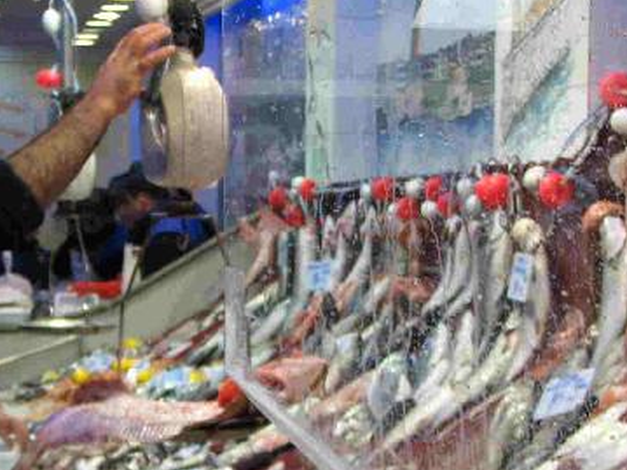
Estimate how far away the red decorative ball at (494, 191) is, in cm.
296.1
